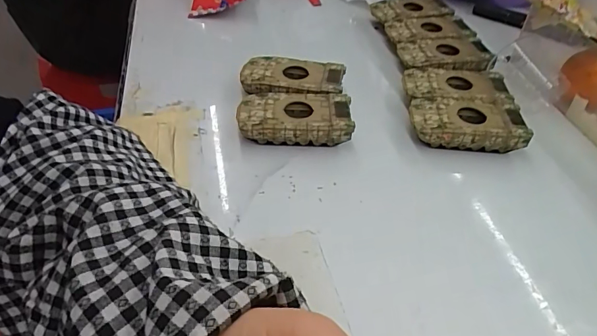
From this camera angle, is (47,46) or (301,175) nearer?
(301,175)

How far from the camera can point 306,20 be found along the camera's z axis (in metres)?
0.62

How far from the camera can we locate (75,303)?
0.516 ft

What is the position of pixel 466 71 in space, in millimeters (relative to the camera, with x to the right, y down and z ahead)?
(170, -98, 425)

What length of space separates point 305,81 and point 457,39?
7.61 inches

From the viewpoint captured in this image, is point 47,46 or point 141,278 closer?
point 141,278

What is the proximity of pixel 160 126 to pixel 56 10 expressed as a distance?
593 millimetres

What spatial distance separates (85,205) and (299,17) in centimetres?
48.2

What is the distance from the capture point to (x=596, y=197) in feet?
1.12

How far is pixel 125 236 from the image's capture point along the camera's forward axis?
0.19m

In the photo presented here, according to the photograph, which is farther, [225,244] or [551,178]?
[551,178]

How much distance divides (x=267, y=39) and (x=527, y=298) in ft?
1.59

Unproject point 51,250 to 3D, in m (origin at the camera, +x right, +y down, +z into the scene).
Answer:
(-0.121, 0.041, 0.206)

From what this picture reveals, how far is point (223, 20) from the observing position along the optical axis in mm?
530

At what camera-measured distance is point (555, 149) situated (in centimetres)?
36.9

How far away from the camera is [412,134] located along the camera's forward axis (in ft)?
1.21

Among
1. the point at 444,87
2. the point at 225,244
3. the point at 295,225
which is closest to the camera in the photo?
the point at 225,244

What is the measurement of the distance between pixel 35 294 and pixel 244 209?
15.1 cm

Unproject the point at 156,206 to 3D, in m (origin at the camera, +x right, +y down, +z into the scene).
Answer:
(-0.069, 0.019, 0.203)

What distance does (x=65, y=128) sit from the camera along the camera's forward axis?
0.27 metres

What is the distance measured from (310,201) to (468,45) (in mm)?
272

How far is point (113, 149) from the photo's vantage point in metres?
0.28

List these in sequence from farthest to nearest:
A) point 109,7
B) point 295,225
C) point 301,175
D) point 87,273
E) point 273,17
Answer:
point 109,7 > point 273,17 > point 301,175 > point 295,225 > point 87,273
